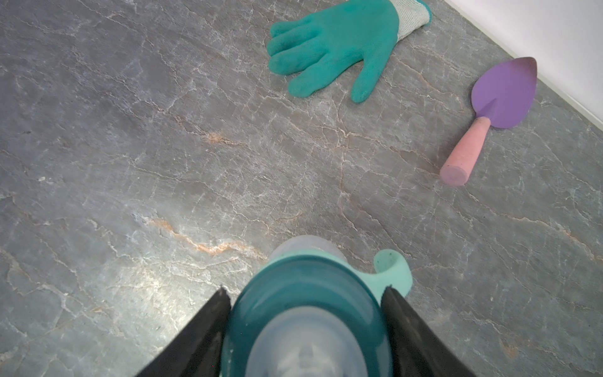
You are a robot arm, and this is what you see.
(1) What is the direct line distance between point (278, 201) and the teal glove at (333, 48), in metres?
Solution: About 0.182 m, straight-line.
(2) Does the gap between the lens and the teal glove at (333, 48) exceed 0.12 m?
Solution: Yes
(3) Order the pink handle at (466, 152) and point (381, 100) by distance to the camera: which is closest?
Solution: The pink handle at (466, 152) is nearer.
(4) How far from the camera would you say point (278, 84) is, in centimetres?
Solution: Roughly 25.8 cm from the viewpoint.
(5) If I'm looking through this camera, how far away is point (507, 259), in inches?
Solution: Depth: 9.4 in.
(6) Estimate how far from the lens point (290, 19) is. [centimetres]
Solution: The camera is 27.9 cm from point (290, 19).
